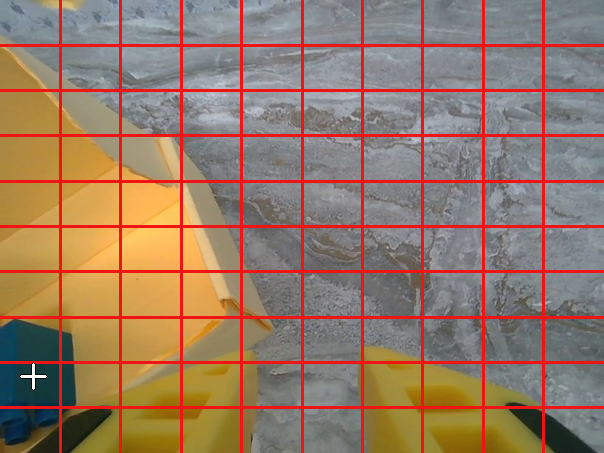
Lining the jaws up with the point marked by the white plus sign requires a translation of 11.9 cm to the left and 5.6 cm down.
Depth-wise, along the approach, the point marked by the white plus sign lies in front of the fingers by 4.8 cm.
